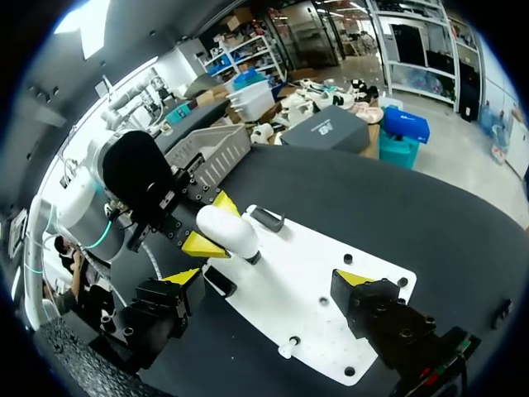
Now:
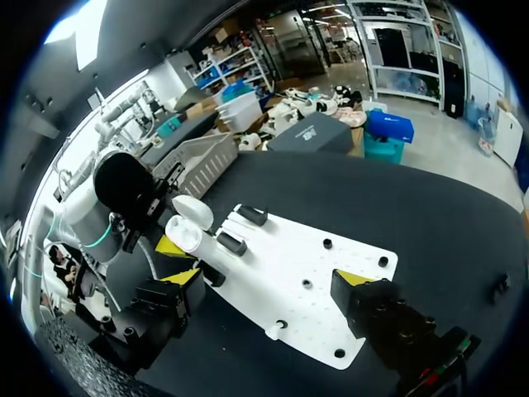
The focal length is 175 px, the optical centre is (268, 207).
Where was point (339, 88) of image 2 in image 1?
[355, 81]
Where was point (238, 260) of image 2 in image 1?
[251, 269]
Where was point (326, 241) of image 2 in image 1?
[346, 256]
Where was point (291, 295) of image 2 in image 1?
[306, 311]
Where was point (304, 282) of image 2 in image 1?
[321, 299]
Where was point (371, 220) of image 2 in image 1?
[393, 234]
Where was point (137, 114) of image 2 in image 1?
[146, 101]
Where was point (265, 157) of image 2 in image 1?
[280, 153]
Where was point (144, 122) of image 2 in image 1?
[153, 109]
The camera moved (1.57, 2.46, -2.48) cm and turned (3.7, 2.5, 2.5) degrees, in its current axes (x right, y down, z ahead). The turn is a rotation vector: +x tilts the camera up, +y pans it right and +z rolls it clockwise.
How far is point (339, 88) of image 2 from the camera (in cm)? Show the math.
Match in image 1: (355, 81)
Lens distortion: too large to triangulate
Depth ≈ 95.5 cm
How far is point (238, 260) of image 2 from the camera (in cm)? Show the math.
Match in image 1: (251, 269)
Lens distortion: small
With the camera's turn undone = (251, 269) rotated by (-3.7, -2.5, -2.5) degrees = (246, 283)
Parallax in y = 283 - 260 = 23 px
Pixels from centre = 283 - 207 = 76 px
Depth = (focal length * move down - pixels from centre * move ahead) / parallax = (175 * 2.46 - 76 * (-2.48)) / 23 = (430.5 - (-188.48)) / 23 = 618.98 / 23 = 26.9 cm
